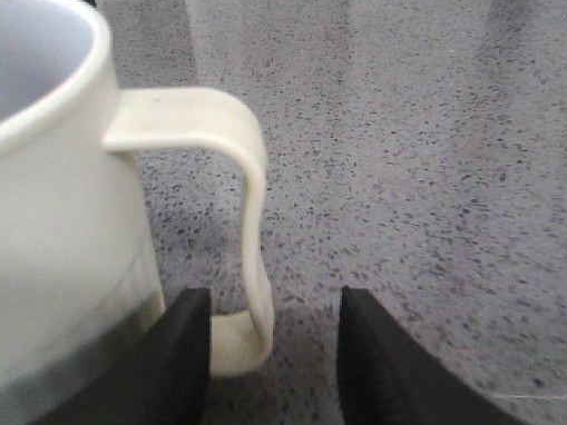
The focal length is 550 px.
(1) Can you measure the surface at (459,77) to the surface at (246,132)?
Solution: approximately 0.215 m
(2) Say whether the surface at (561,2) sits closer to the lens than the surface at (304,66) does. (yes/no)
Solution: no
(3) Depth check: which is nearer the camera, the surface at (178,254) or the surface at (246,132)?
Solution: the surface at (246,132)
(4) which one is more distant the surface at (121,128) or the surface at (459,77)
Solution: the surface at (459,77)
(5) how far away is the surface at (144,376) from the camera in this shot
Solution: approximately 0.084 m
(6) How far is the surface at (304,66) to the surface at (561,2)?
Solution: approximately 0.181 m
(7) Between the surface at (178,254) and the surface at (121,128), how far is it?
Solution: approximately 0.101 m
